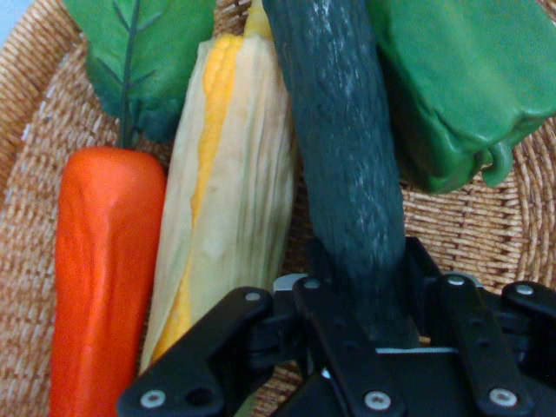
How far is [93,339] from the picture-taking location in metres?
0.210

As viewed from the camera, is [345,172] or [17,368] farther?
[17,368]

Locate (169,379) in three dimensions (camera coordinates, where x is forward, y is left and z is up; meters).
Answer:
(0.109, 0.022, -0.035)

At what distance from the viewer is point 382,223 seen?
0.172 m

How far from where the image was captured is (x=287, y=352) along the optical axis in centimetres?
14.8

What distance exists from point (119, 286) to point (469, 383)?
151mm

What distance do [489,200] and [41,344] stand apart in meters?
0.213

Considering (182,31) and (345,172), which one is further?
(182,31)

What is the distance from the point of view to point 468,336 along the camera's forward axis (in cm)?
11.4

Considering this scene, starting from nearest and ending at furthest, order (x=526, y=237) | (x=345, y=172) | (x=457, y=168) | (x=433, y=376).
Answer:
(x=433, y=376) < (x=345, y=172) < (x=457, y=168) < (x=526, y=237)

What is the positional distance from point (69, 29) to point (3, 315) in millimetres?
122

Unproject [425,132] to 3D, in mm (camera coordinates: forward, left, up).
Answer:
(187, -52, 27)

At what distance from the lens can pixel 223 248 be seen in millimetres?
196

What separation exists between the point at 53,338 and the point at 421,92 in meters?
0.175

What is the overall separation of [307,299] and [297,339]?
0.057ft

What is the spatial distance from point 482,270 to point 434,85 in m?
0.097

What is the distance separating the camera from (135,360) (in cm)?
22.4

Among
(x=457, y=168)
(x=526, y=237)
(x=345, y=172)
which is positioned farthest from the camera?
(x=526, y=237)

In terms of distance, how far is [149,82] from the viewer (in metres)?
0.220

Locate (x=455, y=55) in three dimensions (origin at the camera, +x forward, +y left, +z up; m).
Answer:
(0.183, -0.061, 0.053)

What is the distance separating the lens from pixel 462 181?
0.697 ft

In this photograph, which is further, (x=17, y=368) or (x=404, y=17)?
(x=17, y=368)

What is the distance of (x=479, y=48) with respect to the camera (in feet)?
0.602
